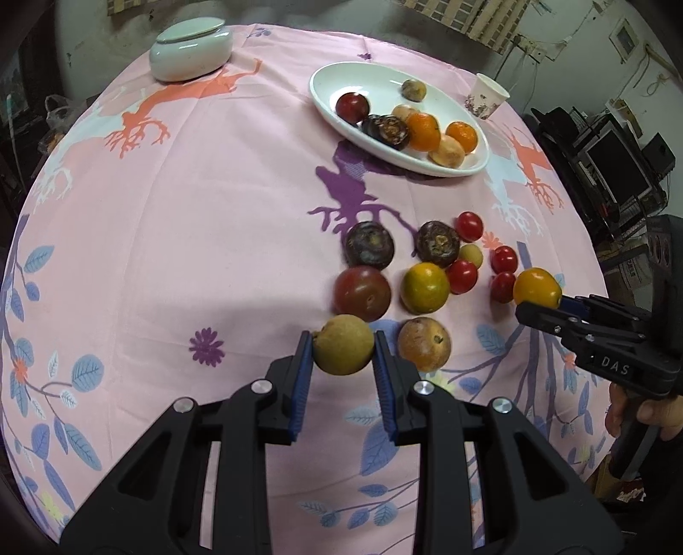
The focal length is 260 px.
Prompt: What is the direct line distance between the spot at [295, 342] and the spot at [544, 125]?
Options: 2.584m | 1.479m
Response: 1.479m

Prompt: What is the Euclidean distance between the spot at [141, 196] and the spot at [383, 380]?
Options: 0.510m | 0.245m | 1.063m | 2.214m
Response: 0.245m

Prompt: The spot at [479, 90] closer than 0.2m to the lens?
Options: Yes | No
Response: No

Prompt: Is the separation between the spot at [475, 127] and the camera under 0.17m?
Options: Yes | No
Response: No

